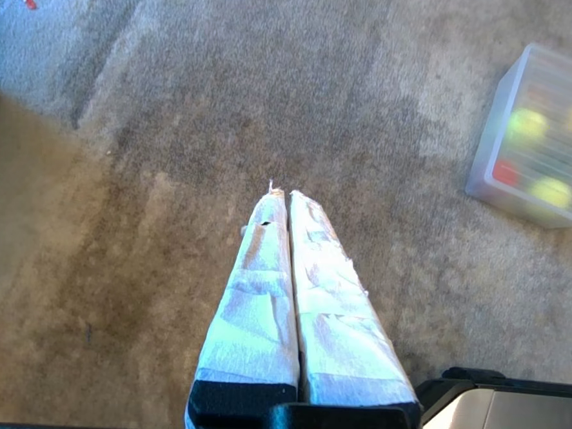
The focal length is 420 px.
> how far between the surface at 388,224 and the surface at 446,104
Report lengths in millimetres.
Roughly 252 mm.
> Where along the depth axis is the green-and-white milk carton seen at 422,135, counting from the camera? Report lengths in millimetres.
Not visible.
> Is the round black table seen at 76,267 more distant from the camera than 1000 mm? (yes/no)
Not in frame.
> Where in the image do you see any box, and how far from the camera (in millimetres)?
484,155, 707 mm
